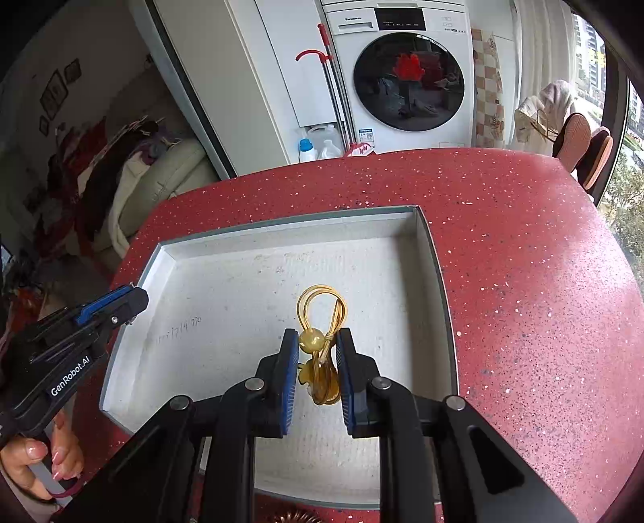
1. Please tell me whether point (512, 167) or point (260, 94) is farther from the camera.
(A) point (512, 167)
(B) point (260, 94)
(B) point (260, 94)
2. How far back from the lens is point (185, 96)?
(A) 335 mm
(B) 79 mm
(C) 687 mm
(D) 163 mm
(C) 687 mm
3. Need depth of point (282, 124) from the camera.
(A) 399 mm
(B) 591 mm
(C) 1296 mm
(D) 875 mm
(D) 875 mm
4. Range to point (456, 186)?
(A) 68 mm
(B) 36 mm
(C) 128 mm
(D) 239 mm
(D) 239 mm
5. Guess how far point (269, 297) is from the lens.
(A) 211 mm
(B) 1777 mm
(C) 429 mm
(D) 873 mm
(A) 211 mm
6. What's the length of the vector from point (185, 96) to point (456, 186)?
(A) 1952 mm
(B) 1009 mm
(B) 1009 mm
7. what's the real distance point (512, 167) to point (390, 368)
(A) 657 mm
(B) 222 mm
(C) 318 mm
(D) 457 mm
(C) 318 mm
